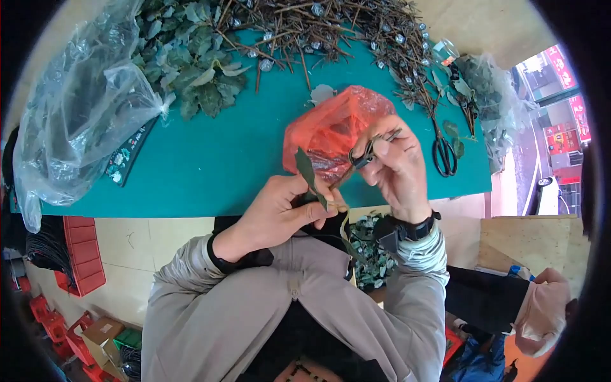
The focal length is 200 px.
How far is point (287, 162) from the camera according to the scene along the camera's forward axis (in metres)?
0.298

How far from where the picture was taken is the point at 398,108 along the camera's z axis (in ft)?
1.215

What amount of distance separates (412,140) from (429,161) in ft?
0.873

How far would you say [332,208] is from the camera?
19.3 centimetres

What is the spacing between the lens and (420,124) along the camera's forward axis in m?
0.377

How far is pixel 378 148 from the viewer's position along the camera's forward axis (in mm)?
169

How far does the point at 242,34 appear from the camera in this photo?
12.99 inches

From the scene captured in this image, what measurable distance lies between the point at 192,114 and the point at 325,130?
9.50 inches

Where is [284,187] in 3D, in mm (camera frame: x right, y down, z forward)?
(-13, -4, 194)

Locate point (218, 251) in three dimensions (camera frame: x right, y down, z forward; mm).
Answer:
(-99, 75, 224)

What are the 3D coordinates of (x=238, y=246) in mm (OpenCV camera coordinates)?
(-68, 64, 213)

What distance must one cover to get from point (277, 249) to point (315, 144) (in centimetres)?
20.7

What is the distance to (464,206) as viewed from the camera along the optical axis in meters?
1.310

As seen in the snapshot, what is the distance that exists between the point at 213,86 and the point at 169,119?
0.101 meters

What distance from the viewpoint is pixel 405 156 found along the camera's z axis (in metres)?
0.167

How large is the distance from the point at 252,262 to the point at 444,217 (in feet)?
5.648

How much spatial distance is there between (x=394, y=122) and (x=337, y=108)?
171mm

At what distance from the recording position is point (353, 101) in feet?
1.110
